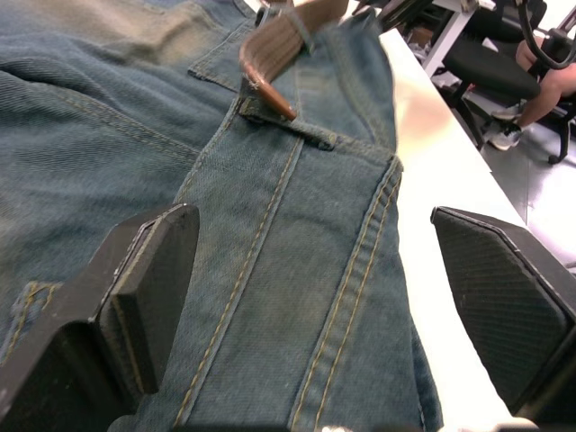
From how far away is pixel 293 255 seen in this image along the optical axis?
0.527ft

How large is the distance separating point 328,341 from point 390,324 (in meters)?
0.030

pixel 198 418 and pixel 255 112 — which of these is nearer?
pixel 198 418

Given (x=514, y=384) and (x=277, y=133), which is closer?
(x=514, y=384)

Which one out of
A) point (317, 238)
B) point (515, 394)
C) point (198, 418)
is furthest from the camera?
point (317, 238)

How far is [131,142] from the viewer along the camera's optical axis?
19.0 centimetres

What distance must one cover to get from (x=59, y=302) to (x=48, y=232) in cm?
10.3

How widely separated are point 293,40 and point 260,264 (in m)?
0.185

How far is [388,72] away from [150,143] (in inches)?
7.74

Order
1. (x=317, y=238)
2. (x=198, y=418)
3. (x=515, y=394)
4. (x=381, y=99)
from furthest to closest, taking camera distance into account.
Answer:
(x=381, y=99), (x=317, y=238), (x=198, y=418), (x=515, y=394)

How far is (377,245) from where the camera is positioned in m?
0.175

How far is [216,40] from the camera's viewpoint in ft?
1.063

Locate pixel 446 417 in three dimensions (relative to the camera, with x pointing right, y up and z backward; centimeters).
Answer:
(6.6, -8.3, -14.4)

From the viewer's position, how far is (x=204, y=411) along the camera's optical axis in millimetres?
114

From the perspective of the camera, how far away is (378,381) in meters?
0.133

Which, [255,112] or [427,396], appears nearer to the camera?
[427,396]

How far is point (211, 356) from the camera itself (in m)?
0.126

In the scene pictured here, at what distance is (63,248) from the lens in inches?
5.49

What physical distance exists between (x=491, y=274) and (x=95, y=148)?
18.1 cm

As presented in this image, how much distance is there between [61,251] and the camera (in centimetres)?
13.8

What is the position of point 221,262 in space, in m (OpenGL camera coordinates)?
(-0.028, -0.021, -0.154)

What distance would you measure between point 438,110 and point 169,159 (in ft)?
0.942

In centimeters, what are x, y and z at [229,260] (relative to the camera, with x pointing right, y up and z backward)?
(-2.5, -2.0, -15.6)
